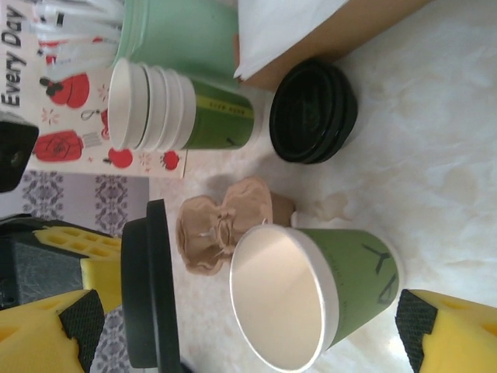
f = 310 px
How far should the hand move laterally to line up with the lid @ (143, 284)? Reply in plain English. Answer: The lateral shift required before the jaws line up with the lid @ (143, 284) is 0.043m left.
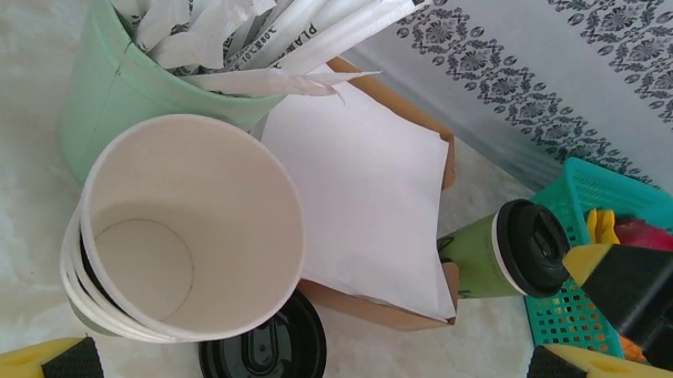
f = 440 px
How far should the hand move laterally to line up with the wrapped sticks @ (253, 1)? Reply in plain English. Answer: The lateral shift required before the jaws line up with the wrapped sticks @ (253, 1) is 0.019m left.
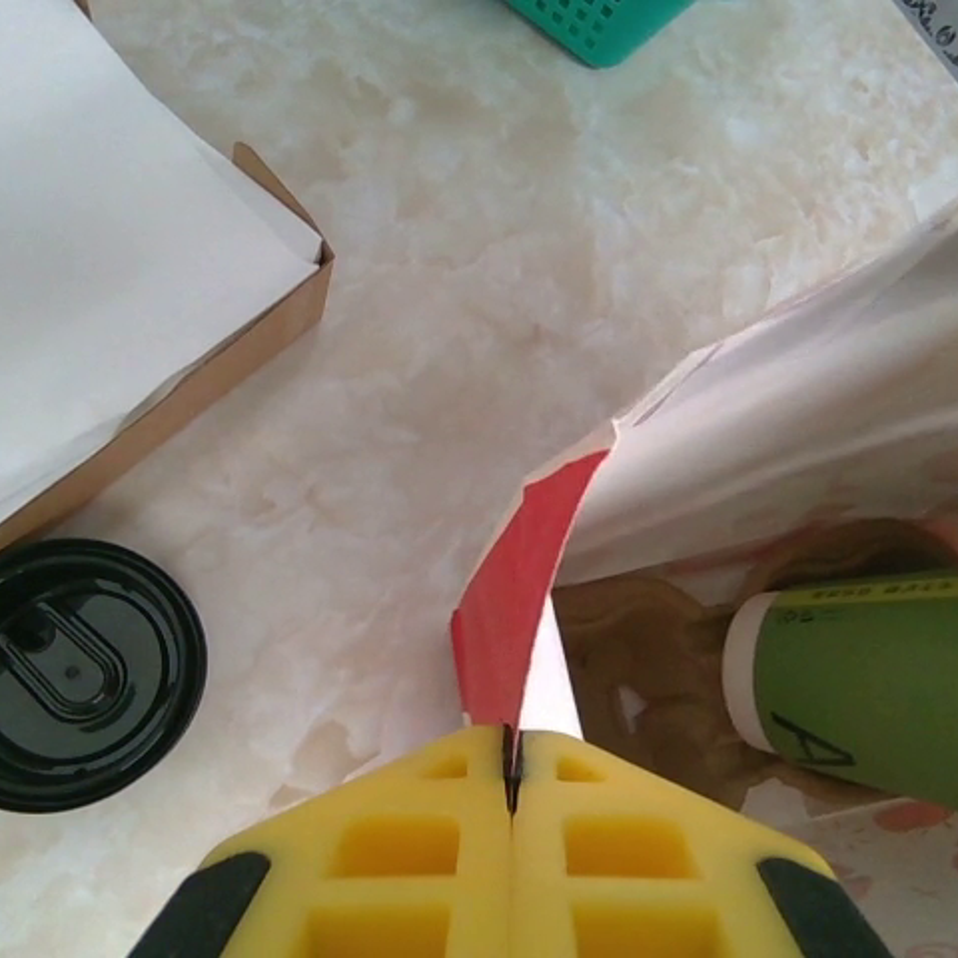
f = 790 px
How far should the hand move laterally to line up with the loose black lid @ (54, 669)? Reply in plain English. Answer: The lateral shift required before the jaws line up with the loose black lid @ (54, 669) is 0.159m left.
